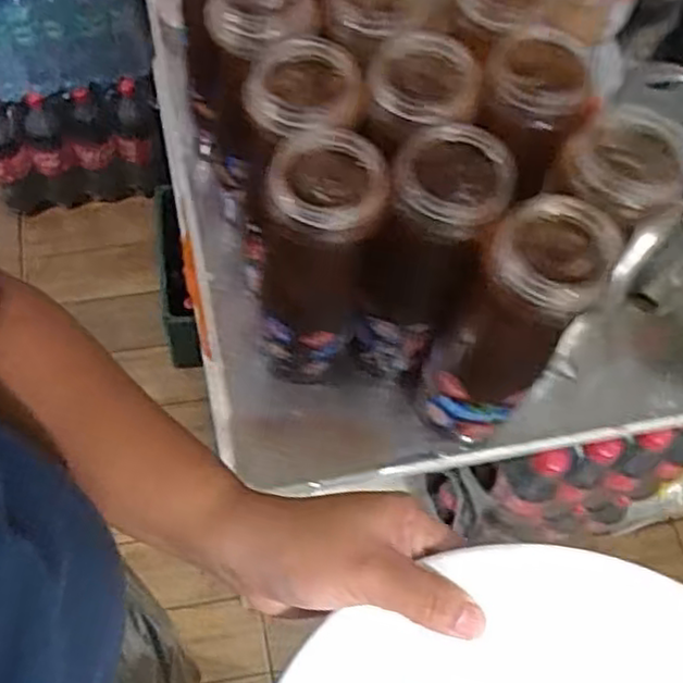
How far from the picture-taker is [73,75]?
4.621 feet

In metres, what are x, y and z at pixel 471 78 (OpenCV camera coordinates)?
(0.088, -0.181, 0.538)

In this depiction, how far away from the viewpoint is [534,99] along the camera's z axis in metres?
0.531

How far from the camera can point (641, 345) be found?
77.2 centimetres

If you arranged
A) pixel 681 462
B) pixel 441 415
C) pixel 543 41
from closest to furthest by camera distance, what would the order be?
pixel 543 41
pixel 441 415
pixel 681 462

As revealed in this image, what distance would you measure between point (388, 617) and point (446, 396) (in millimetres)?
274

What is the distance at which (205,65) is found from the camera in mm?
728

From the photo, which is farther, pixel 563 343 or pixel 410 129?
pixel 563 343

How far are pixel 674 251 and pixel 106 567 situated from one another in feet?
1.931

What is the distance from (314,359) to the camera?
630mm

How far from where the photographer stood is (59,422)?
36.2 centimetres

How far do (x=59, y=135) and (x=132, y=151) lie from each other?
0.501 feet

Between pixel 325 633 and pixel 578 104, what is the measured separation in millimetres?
381

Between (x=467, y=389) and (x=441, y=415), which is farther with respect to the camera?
(x=441, y=415)

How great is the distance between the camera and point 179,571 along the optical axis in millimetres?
1346

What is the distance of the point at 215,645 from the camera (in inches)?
51.70

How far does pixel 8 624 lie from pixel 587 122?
471 millimetres

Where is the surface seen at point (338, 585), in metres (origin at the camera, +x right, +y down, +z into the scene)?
(-0.002, 0.108, 0.324)

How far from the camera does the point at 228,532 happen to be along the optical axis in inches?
13.32

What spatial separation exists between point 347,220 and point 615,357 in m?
0.416

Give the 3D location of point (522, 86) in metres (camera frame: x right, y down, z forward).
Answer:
(0.120, -0.172, 0.531)

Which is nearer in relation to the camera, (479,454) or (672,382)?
(479,454)

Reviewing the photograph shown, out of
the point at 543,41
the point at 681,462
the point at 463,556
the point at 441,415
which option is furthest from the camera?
the point at 681,462
